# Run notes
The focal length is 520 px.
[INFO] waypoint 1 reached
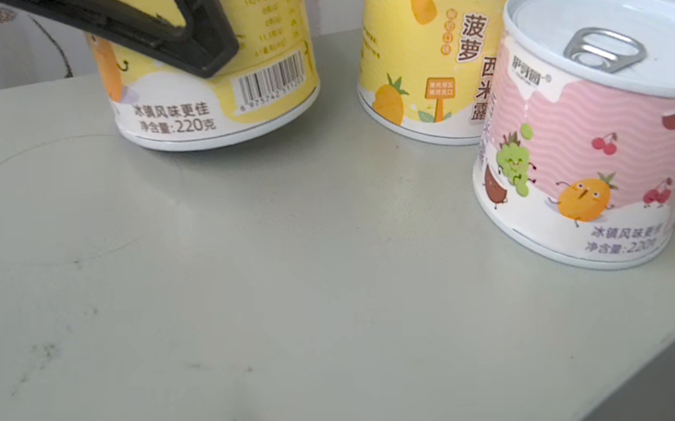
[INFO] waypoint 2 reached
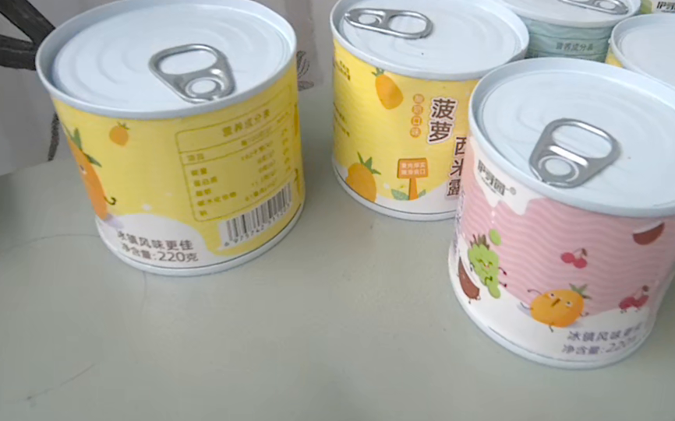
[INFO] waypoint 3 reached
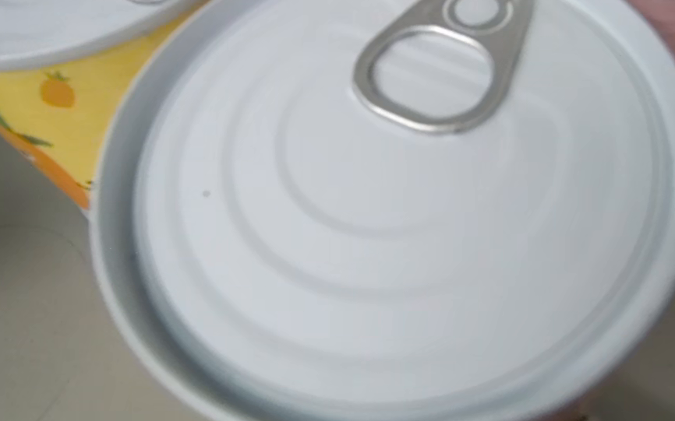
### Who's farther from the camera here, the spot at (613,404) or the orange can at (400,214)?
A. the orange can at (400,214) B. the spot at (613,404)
B

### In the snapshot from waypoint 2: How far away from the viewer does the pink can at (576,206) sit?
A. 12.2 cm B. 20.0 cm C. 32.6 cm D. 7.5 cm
A

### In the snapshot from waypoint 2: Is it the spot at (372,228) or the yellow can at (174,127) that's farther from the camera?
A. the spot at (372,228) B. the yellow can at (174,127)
A

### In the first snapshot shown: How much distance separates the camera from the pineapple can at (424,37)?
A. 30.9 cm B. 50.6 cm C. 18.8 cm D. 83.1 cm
C

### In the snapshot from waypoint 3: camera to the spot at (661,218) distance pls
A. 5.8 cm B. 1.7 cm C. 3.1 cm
A

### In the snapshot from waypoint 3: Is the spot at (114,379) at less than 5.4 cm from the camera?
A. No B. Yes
A

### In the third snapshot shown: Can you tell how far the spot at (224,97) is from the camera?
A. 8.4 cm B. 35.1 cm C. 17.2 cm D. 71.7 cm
A

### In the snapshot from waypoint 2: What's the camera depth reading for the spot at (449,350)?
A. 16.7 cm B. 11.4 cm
A

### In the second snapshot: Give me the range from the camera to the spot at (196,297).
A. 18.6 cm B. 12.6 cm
A

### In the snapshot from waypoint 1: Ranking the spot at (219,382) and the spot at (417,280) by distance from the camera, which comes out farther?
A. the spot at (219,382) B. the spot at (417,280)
B

